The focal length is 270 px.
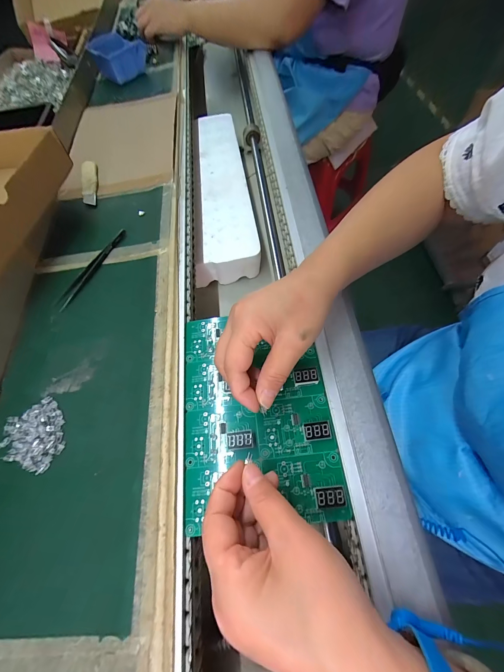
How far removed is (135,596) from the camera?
202mm

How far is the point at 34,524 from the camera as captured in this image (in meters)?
0.232

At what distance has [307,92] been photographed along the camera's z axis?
748 mm

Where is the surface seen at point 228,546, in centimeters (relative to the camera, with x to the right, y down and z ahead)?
(-1.3, 11.9, 15.5)

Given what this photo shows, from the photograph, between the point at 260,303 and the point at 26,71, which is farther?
the point at 26,71

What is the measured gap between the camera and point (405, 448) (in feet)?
1.155

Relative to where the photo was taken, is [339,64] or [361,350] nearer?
[361,350]

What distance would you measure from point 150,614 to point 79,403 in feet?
0.608

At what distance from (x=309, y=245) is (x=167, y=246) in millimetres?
183

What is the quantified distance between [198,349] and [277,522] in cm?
18.5

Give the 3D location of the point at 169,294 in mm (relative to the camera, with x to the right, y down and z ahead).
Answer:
(-98, -49, 325)

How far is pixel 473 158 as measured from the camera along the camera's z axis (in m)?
0.234

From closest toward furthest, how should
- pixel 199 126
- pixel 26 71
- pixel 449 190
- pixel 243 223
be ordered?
pixel 449 190 → pixel 243 223 → pixel 199 126 → pixel 26 71

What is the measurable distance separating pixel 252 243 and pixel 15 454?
1.266 feet

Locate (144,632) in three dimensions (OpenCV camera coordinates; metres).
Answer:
(-0.076, 0.208, 0.194)

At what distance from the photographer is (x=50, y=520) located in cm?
23.1

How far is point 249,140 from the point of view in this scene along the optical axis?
623mm

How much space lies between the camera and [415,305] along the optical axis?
1.073m

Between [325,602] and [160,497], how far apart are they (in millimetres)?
148

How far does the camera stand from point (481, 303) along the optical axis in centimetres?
25.4

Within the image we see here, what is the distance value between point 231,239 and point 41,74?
94.3 cm

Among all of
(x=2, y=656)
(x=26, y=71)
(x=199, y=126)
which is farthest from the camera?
(x=26, y=71)

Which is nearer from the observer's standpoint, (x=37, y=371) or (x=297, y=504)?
(x=297, y=504)
